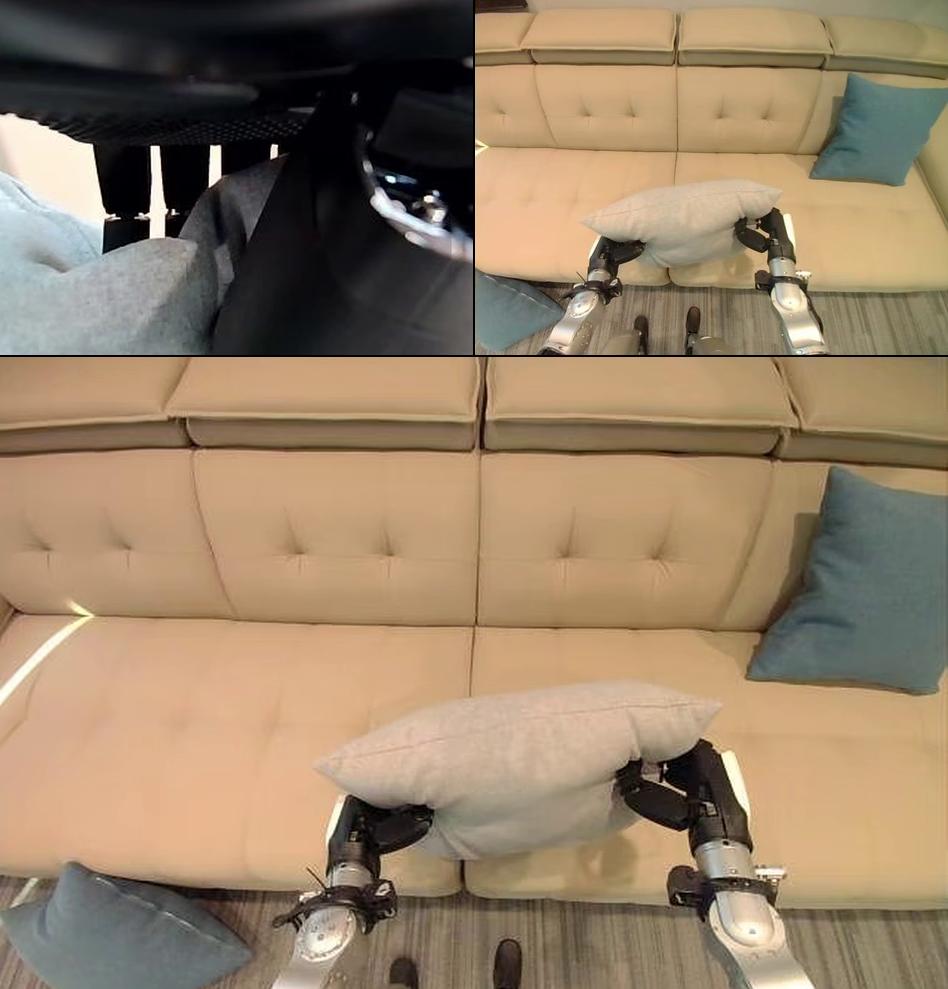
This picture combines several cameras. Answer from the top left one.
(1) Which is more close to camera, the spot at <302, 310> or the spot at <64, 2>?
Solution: the spot at <64, 2>
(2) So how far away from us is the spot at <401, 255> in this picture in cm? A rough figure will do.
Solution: ~7cm
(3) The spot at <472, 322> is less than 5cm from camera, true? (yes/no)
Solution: no
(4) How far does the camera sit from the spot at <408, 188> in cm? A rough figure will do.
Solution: ~7cm
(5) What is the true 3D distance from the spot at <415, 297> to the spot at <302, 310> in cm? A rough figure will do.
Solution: ~2cm
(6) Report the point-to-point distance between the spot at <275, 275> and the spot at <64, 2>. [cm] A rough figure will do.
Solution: ~6cm
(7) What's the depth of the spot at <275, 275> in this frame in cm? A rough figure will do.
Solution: ~8cm
